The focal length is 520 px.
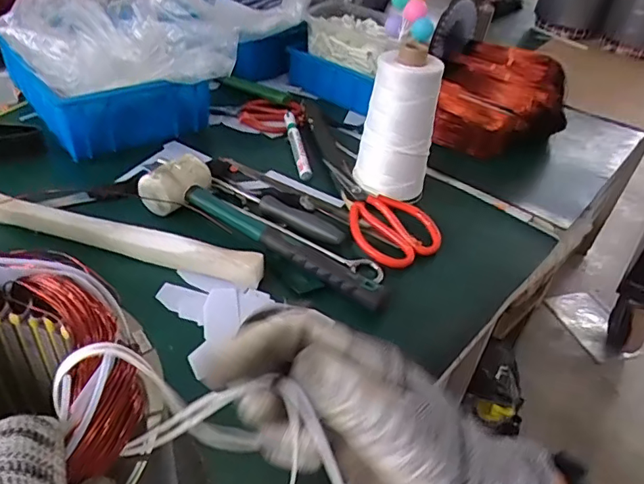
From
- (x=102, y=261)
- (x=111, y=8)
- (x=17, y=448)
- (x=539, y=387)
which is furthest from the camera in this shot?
(x=539, y=387)

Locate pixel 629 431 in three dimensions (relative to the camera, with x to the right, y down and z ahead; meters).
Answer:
(0.756, 0.466, 1.270)

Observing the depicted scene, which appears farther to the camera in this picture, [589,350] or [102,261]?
[589,350]

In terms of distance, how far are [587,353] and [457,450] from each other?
1441mm

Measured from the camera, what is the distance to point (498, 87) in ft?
2.420

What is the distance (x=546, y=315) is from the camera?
1.487 metres

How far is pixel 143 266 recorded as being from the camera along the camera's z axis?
1.618ft

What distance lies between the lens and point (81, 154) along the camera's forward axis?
615 mm

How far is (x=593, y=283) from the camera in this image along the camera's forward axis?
1746mm

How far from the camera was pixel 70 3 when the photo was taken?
0.649m

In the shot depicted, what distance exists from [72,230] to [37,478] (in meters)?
0.381

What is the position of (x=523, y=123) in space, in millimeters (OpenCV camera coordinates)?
(279, -164, 716)

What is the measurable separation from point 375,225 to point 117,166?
337mm

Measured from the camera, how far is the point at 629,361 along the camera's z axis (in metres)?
1.420

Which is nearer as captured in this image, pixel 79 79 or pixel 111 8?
pixel 79 79

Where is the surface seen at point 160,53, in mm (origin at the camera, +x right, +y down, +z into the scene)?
(-191, -222, 611)

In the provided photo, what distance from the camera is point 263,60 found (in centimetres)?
80.3

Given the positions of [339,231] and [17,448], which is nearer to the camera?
[17,448]

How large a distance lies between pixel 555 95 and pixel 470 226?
31.1cm

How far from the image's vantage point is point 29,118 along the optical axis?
0.671 metres

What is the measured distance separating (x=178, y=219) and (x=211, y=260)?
0.100 m

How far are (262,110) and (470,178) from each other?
30.7 centimetres

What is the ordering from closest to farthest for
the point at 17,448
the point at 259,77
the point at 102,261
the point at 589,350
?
the point at 17,448
the point at 102,261
the point at 259,77
the point at 589,350
